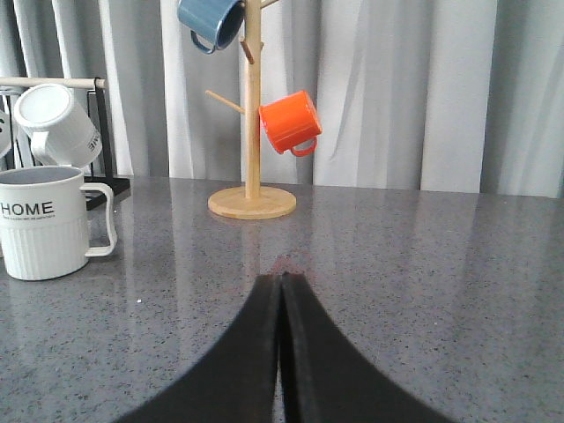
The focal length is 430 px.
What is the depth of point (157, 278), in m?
0.432
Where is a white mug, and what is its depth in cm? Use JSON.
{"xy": [44, 220], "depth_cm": 40.6}
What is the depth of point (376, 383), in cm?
6.5
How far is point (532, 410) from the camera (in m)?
0.274
